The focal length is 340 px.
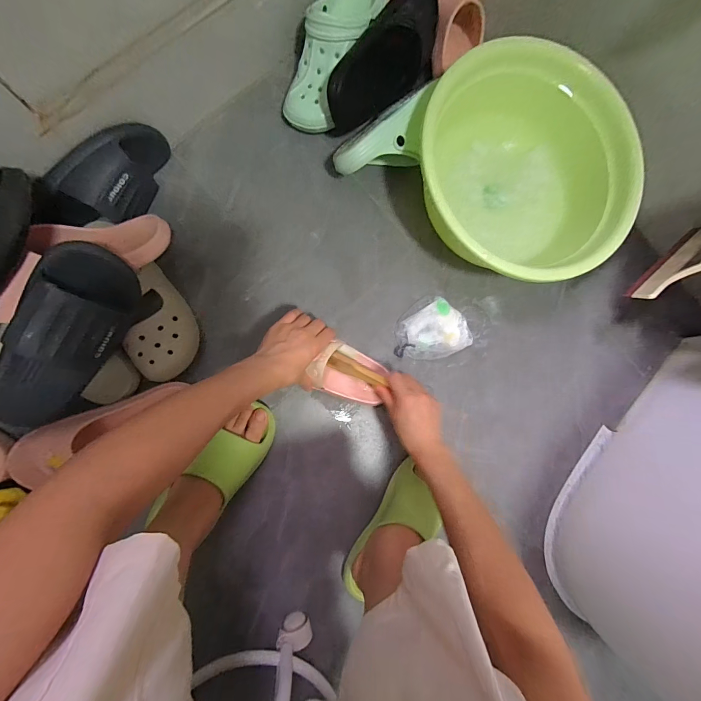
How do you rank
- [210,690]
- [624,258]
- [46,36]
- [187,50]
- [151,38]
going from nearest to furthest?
1. [46,36]
2. [151,38]
3. [187,50]
4. [210,690]
5. [624,258]

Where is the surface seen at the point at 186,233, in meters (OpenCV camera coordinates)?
(-0.269, -0.193, 0.553)

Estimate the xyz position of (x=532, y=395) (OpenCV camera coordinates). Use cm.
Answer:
(35.3, 8.8, 65.4)

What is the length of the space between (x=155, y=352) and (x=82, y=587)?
33.4 cm

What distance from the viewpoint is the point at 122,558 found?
214mm

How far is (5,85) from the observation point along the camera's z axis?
1.094 ft

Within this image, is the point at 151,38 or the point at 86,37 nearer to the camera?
the point at 86,37

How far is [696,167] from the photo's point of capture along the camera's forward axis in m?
0.59

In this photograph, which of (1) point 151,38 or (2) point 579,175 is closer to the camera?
(1) point 151,38

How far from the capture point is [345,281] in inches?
23.45

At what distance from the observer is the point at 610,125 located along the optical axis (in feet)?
1.77

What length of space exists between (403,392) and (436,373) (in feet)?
0.50

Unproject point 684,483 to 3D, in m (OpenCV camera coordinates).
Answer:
(0.520, 0.208, 0.524)

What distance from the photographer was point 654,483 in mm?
565

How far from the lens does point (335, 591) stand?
1.852 ft

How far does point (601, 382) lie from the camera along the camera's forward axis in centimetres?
67.8

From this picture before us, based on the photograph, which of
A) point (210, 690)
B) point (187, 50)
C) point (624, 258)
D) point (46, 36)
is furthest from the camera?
point (624, 258)

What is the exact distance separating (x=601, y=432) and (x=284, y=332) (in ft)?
2.14

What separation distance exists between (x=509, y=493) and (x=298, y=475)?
394 millimetres

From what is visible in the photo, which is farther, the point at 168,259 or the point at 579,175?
the point at 579,175

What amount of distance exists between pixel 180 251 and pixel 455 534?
0.58 meters

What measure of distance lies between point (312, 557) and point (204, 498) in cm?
22.9

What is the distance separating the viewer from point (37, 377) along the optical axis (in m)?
0.45
